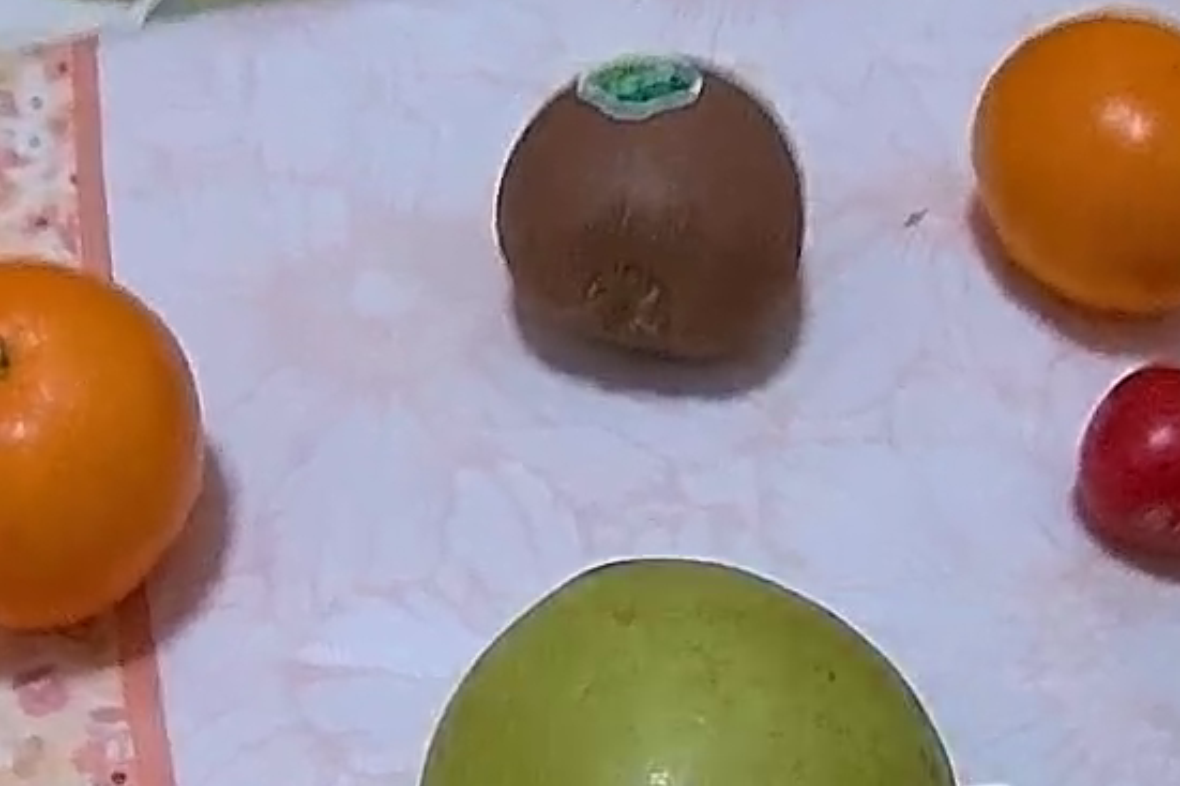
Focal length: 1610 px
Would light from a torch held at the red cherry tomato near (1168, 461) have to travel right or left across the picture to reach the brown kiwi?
Left.
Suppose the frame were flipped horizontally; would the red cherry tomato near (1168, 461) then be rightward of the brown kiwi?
No.
